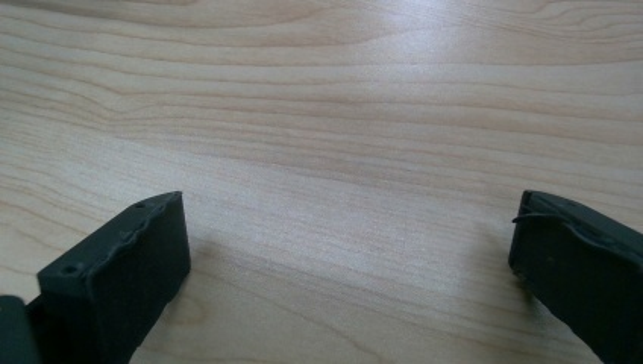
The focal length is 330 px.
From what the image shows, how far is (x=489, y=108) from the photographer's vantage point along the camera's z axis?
0.122 meters

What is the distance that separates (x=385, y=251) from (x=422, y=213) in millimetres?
17

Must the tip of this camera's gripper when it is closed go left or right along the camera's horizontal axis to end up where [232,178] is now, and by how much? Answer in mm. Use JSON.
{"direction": "left", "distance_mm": 38}

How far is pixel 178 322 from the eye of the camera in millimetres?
89

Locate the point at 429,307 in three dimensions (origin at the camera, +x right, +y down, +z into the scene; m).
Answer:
(0.030, 0.035, 0.091)

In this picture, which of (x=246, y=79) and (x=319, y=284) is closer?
(x=319, y=284)

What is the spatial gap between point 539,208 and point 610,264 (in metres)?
0.018

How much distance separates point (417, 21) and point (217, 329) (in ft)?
0.464

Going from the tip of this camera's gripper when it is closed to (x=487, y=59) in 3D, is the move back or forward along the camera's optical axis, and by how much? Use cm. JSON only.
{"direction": "forward", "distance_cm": 2.1}

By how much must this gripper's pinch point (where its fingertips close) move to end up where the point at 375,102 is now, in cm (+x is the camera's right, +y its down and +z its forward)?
(1.1, -3.6, 1.1)

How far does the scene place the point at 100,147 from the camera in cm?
11.5

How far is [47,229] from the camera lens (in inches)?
3.98

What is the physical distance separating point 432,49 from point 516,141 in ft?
0.167

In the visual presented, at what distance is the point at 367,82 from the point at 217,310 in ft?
0.310

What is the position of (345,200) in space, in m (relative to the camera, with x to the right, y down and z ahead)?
(0.008, 0.006, 0.105)

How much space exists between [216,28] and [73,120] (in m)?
0.067

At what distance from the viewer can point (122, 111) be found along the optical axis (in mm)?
122

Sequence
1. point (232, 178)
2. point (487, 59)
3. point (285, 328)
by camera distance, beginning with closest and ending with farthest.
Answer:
point (285, 328) → point (232, 178) → point (487, 59)

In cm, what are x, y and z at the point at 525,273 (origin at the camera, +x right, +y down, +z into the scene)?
(5.3, 2.4, 8.4)

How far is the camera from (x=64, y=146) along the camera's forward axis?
11.5 centimetres

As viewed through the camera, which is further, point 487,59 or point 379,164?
point 487,59

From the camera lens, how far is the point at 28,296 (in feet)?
0.285

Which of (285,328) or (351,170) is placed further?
(351,170)

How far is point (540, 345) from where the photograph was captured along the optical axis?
0.086 metres

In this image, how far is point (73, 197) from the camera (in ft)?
0.348

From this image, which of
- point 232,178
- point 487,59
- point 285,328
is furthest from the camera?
point 487,59

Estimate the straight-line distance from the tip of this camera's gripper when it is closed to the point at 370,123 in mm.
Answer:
30
